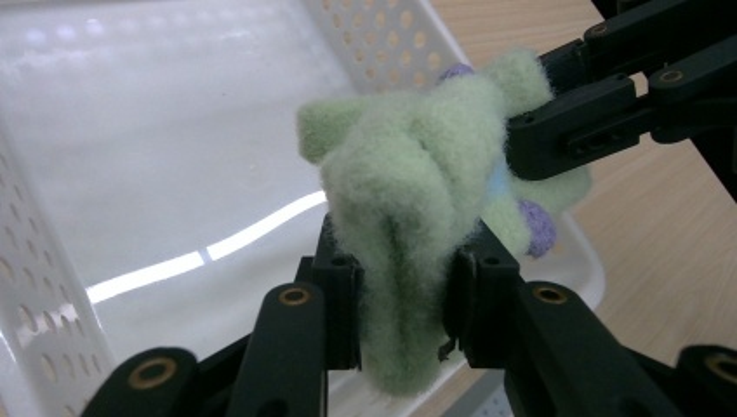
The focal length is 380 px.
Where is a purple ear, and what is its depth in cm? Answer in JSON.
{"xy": [537, 219], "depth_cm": 10.2}
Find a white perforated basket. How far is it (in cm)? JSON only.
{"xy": [162, 198], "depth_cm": 19.1}
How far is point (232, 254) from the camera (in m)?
0.196
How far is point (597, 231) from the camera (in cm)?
32.6
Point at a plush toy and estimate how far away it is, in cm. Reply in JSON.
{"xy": [405, 146], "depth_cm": 7.6}
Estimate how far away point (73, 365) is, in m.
0.124
